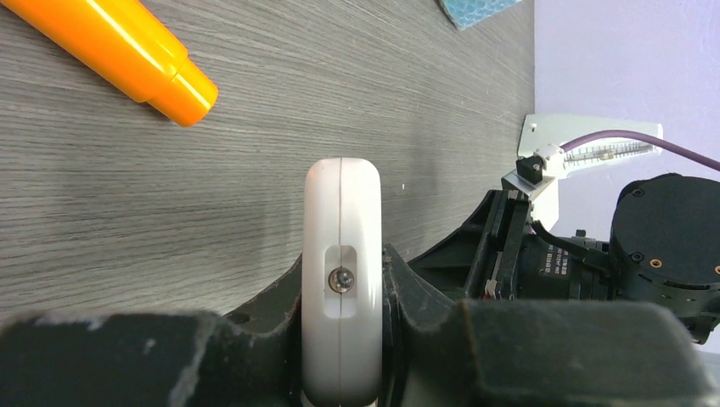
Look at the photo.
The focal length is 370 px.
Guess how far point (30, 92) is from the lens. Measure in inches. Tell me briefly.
It's 5.3 inches away.
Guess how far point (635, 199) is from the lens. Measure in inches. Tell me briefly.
It's 7.2 inches away.
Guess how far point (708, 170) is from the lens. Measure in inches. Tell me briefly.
It's 24.3 inches away.
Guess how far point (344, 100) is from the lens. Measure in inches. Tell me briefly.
It's 10.7 inches away.
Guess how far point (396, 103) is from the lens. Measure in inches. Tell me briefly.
It's 13.0 inches away.
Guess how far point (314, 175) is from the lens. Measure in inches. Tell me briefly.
It's 3.2 inches away.
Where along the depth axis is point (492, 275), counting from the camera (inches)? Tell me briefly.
Point (492, 275) sits about 10.2 inches away.
